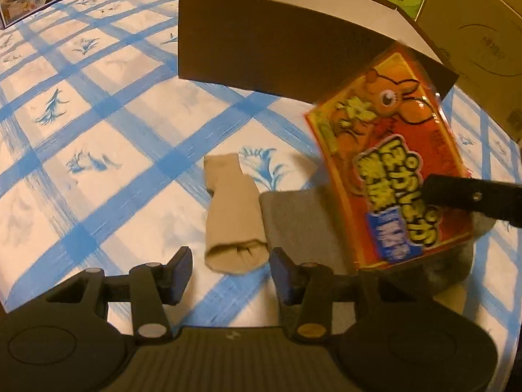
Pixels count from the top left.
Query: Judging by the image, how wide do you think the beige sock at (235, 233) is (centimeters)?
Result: Around 4.1cm across.
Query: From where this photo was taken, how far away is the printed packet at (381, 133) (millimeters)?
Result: It's roughly 162mm from the lens.
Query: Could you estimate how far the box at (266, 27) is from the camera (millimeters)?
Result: 241mm from the camera.
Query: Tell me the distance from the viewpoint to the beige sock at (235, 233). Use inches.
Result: 7.7in or so.
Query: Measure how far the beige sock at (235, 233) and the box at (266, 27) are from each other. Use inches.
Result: Straight line: 8.0in.
